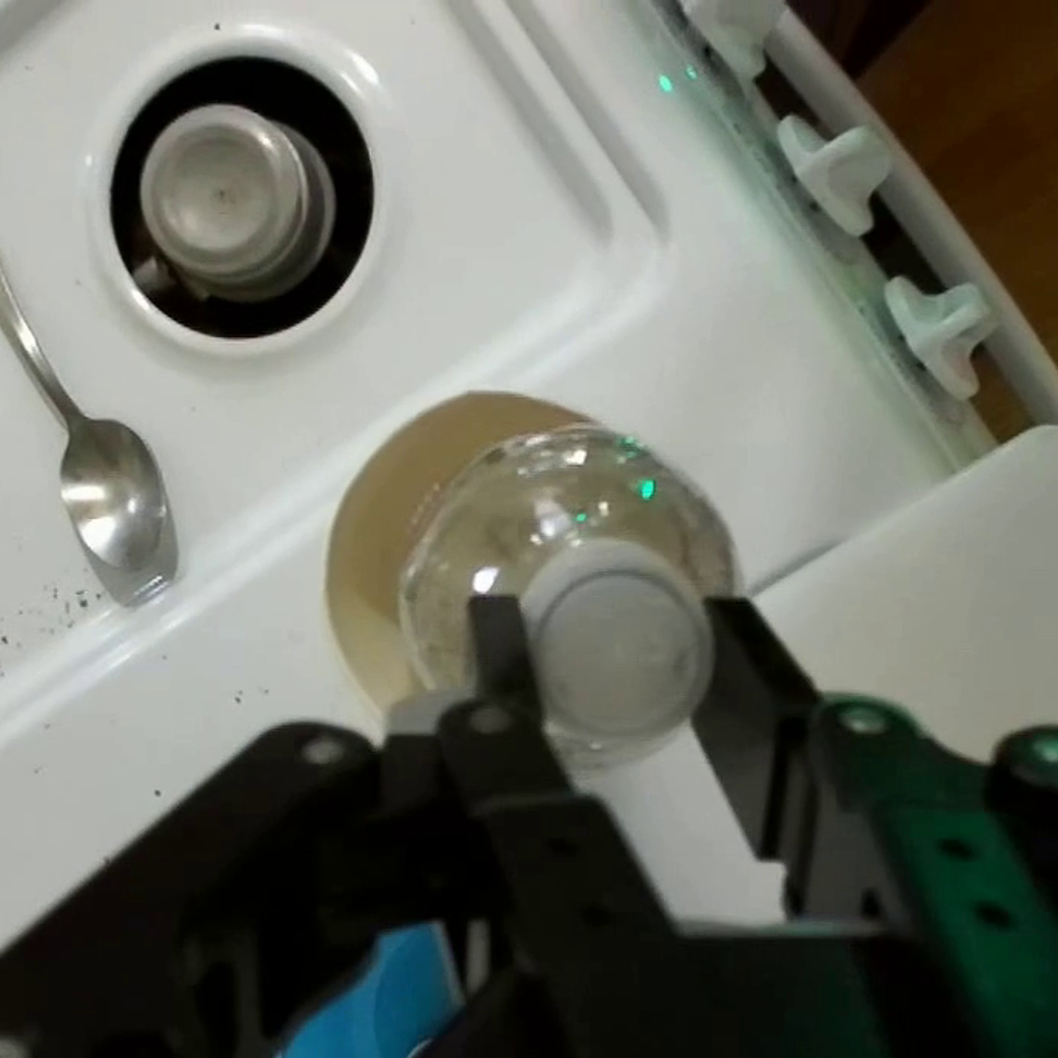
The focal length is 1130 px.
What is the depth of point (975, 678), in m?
0.342
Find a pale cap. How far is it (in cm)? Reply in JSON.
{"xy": [619, 639], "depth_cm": 15.9}
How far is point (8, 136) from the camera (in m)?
0.432
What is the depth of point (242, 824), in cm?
10.7
